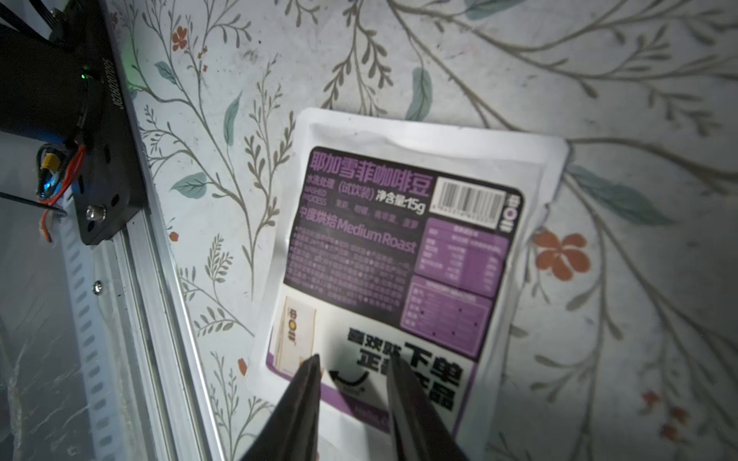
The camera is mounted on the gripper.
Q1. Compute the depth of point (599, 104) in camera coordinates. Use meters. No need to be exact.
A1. 0.08 m

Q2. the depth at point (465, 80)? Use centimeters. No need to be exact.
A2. 10 cm

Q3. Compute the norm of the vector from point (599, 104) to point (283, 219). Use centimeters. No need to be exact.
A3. 13 cm

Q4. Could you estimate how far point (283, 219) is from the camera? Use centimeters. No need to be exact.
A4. 13 cm

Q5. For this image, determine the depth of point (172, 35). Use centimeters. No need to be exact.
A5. 17 cm

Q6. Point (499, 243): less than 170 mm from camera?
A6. yep

